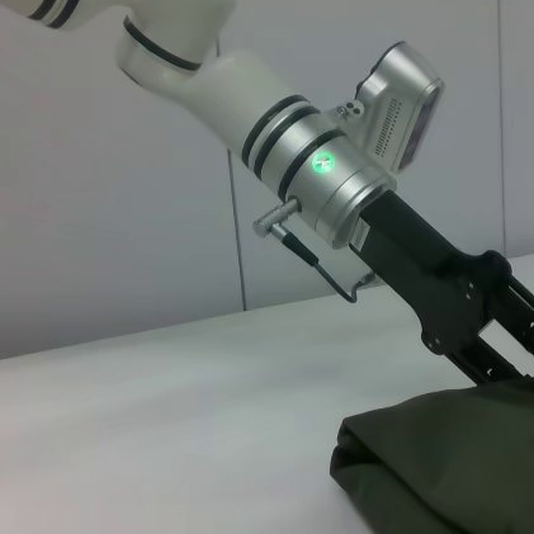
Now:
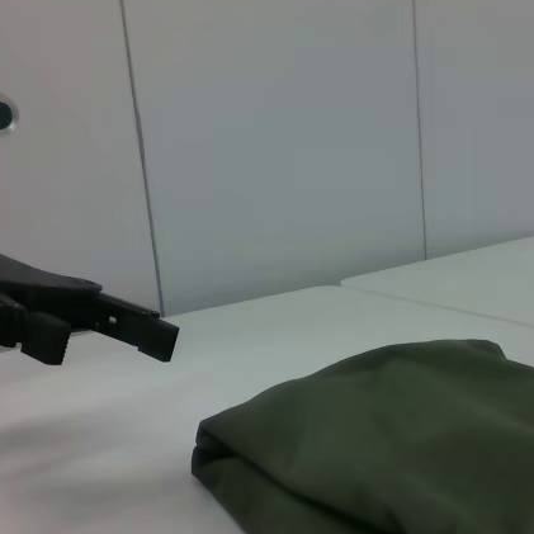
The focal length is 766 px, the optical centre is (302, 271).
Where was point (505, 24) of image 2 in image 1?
out of view
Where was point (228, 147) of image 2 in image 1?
hidden
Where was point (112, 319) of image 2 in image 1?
moved
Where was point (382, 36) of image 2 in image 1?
[465, 34]
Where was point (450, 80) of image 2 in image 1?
out of view
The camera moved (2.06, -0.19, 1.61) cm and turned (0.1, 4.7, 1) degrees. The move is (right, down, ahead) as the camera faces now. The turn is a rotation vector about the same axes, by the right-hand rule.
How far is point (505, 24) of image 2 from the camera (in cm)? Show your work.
Same point in image 1: out of view, so can't triangulate
Depth ≈ 112.8 cm
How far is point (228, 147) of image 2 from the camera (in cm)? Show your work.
Same point in image 1: hidden, so can't triangulate
Depth ≈ 95.3 cm
